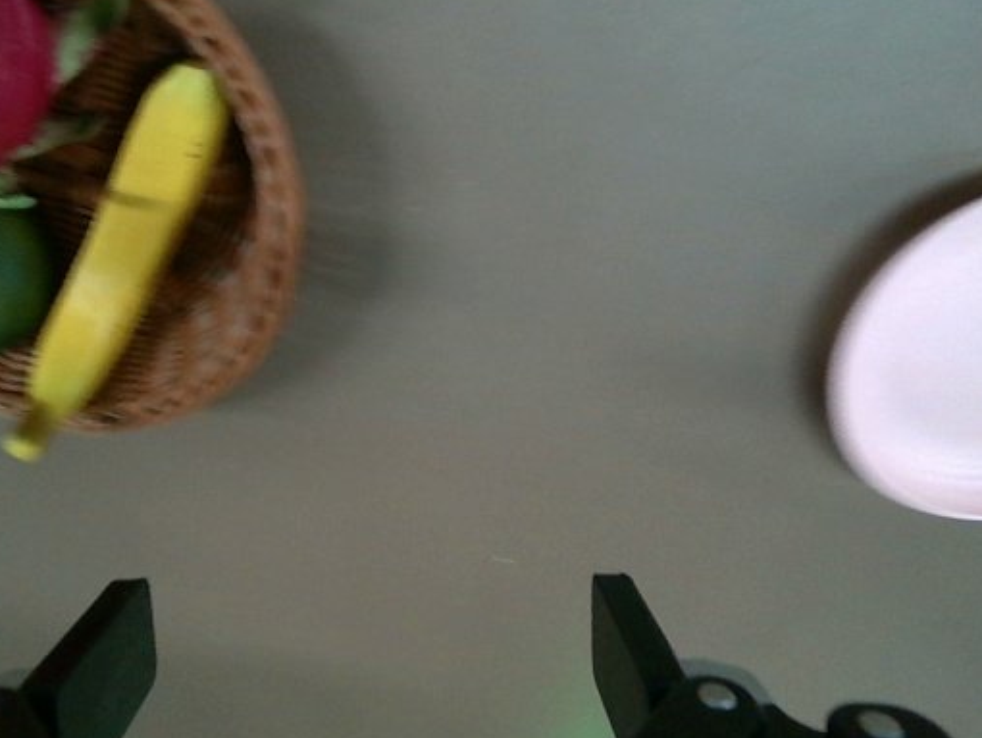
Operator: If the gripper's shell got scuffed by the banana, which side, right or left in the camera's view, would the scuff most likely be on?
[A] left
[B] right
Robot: A
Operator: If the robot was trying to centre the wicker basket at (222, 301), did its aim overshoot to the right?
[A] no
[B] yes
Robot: B
